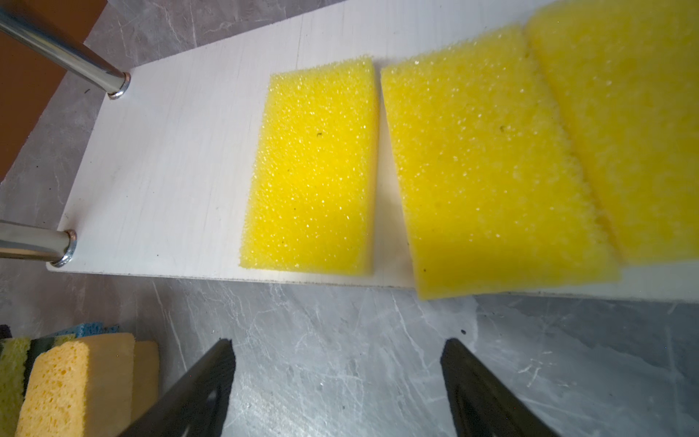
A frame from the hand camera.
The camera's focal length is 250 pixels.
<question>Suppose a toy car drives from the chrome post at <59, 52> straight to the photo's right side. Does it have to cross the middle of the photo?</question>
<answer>yes</answer>
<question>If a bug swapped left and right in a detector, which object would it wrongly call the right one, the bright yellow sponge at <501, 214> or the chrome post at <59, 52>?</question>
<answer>the chrome post</answer>
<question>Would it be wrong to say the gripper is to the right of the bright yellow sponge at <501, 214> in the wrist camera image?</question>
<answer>yes</answer>
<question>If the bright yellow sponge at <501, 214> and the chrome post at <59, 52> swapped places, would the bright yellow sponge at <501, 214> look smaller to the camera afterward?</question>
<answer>yes</answer>
